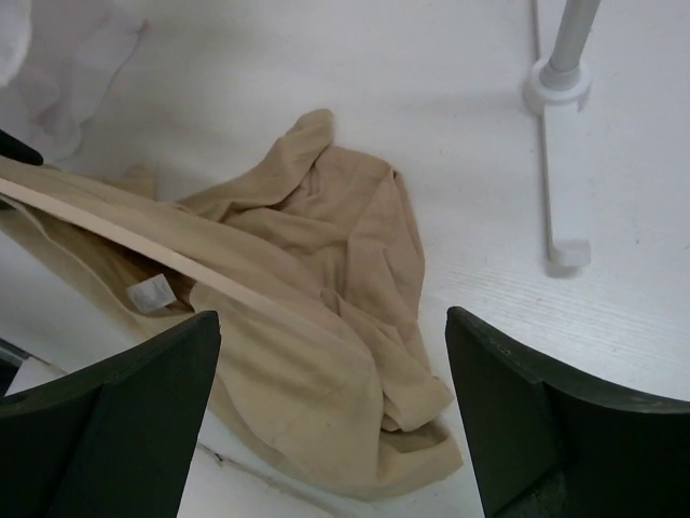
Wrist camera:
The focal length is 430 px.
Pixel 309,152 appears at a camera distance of 43.3 cm.
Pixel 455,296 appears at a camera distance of 38.6 cm.
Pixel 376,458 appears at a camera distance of 30.0 cm.
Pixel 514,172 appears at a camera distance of 41.0 cm.
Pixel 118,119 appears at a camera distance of 53.7 cm.
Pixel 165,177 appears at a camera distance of 49.4 cm.
